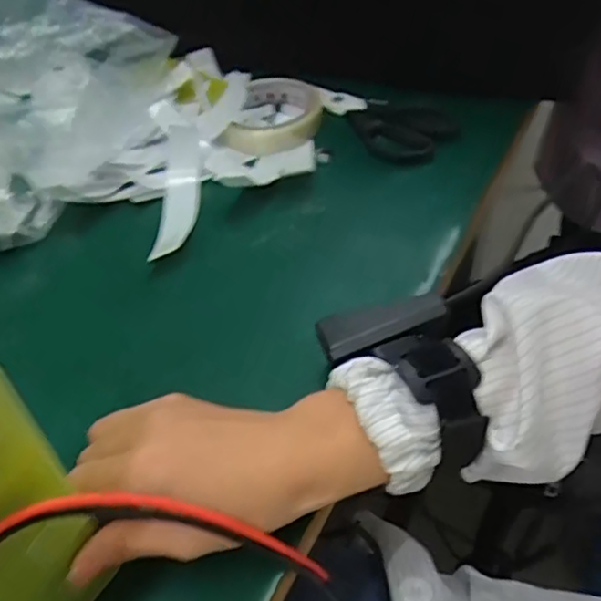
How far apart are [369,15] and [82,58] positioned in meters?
0.330

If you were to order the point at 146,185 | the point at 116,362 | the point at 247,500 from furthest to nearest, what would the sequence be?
the point at 146,185 → the point at 116,362 → the point at 247,500

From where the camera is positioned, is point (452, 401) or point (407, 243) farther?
point (407, 243)

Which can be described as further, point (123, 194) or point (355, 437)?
point (123, 194)

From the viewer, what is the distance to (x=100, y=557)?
25.9cm

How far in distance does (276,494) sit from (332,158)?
0.320m

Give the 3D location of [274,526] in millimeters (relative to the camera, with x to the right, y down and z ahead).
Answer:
(-12, 98, 268)

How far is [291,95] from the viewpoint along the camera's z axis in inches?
22.35

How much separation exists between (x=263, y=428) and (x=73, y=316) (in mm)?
244

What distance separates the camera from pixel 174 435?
26.1 centimetres

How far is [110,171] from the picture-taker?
0.505 meters

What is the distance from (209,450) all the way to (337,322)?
0.362 ft

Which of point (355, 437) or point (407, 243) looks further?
point (407, 243)

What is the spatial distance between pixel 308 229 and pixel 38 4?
306mm

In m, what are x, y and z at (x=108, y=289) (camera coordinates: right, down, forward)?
(-0.143, -0.008, 0.458)

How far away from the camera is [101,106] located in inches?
18.99

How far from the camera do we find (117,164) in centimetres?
50.8

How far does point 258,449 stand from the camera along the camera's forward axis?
0.267 metres

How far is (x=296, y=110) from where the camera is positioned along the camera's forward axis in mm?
569

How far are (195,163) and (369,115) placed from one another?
0.543ft

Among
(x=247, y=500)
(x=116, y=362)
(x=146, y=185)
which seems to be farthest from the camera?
(x=146, y=185)

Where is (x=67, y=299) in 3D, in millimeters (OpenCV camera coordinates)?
(-176, -1, 465)

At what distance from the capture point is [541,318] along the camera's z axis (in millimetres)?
278
